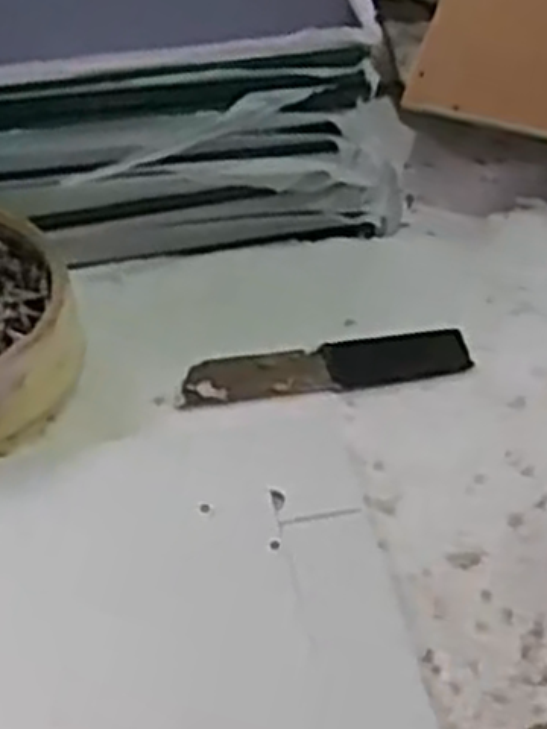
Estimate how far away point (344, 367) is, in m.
0.414
